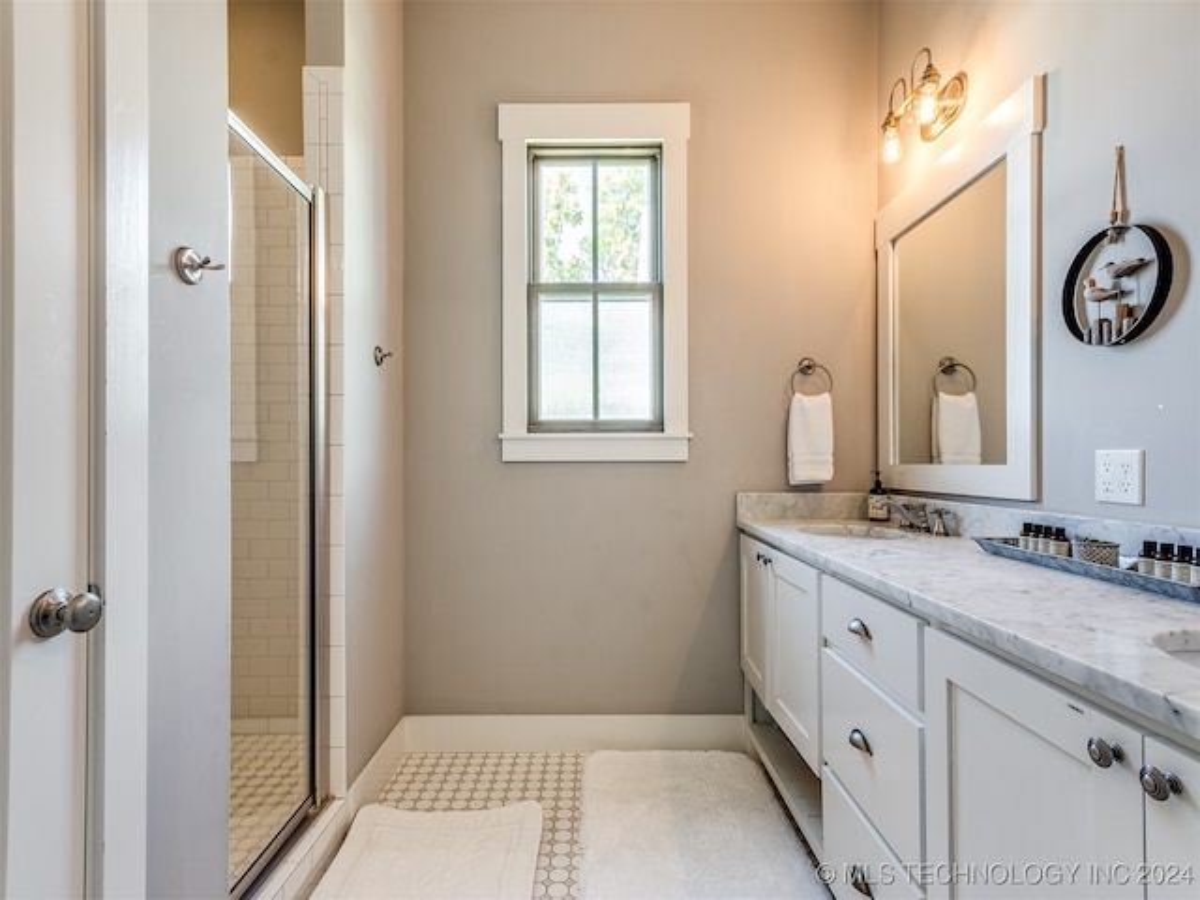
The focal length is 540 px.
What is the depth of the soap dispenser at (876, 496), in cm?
201.1
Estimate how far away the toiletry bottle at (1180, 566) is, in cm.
90.5
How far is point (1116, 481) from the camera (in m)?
1.120
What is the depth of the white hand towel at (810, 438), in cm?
205.7
